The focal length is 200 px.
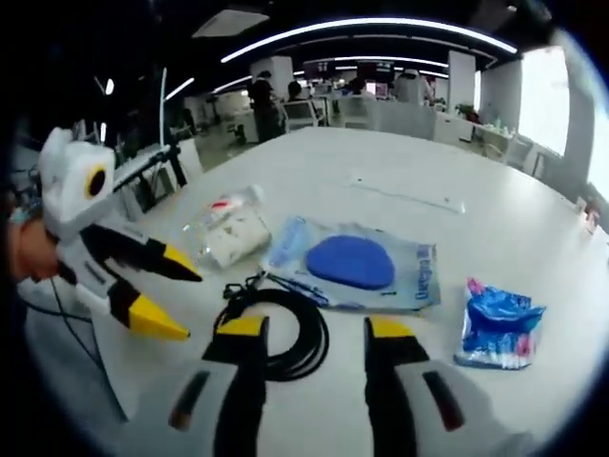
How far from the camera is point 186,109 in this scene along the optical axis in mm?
3861

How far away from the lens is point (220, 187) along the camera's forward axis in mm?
486

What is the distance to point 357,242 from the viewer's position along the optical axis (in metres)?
0.259

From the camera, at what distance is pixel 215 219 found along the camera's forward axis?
27.3 cm

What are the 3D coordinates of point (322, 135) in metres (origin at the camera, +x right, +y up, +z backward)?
(0.040, 0.421, -0.810)

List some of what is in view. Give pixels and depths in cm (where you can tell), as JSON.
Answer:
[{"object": "white table", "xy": [400, 171], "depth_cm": 45.9}, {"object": "plastic bottle", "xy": [217, 216], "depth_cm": 27.8}, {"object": "coiled black cable", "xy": [276, 333]}, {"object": "paper cup", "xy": [237, 236], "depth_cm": 24.0}, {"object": "small blue packet", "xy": [500, 323]}, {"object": "thin strip", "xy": [404, 194], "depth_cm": 37.0}]

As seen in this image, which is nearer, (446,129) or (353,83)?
(446,129)

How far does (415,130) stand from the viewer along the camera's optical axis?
3.220 ft

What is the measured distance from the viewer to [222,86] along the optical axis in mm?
4063

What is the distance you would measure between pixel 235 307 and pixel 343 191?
0.295 m

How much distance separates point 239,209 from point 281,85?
5813mm

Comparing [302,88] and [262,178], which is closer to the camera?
[262,178]

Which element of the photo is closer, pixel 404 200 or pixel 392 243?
pixel 392 243

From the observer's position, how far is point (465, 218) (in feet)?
0.970

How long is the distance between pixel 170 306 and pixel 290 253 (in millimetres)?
190

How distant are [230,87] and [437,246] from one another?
6.227m

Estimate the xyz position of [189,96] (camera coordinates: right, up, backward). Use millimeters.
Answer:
(-3350, 3659, -3719)

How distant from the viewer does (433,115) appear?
87.2cm
